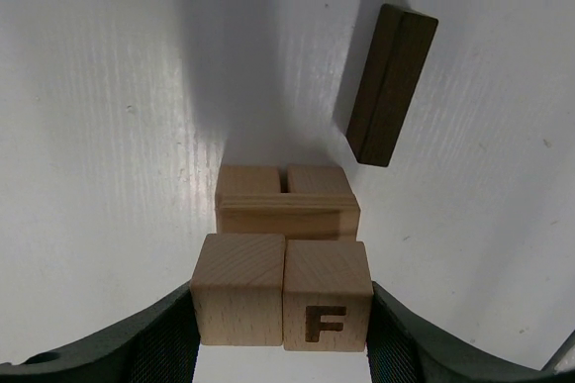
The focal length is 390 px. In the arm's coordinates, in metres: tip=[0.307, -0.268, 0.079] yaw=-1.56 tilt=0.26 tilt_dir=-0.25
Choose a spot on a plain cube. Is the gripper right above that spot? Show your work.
Plain cube: at (238, 274)
Spot straight below the gripper: (284, 285)
Offset right in the image ≈ -0.016 m
Offset up in the image ≈ 0.018 m
Image right, in the arm's axes = (cos(yaw), sin(yaw)) = (cos(-1.56), sin(-1.56)) = (0.011, -1.000)
Image up, in the arm's axes = (-sin(yaw), cos(yaw)) = (1.000, 0.011)
Move = offset right × image right + offset up × image up = -0.016 × (0.011, -1.000) + 0.018 × (1.000, 0.011) = (0.018, 0.016) m
Target = tip + move = (0.307, -0.268) + (0.018, 0.016) = (0.325, -0.252) m
Length of the move = √(0.018² + 0.016²) = 0.024 m
Lined up (within 0.02 m)? 0.024 ≥ 0.02, so no
